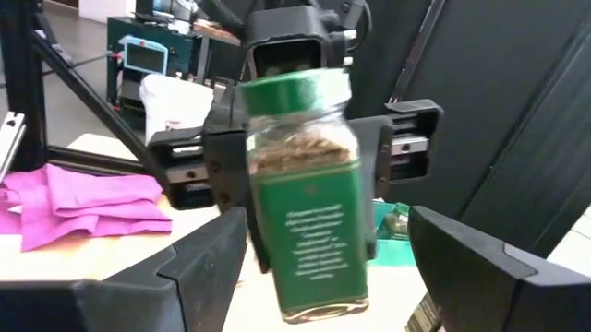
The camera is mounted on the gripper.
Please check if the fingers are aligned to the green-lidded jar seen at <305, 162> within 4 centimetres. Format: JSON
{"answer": true}

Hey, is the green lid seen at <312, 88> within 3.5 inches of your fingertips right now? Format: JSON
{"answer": true}

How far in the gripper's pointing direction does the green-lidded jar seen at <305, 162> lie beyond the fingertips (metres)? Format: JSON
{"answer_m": 0.008}

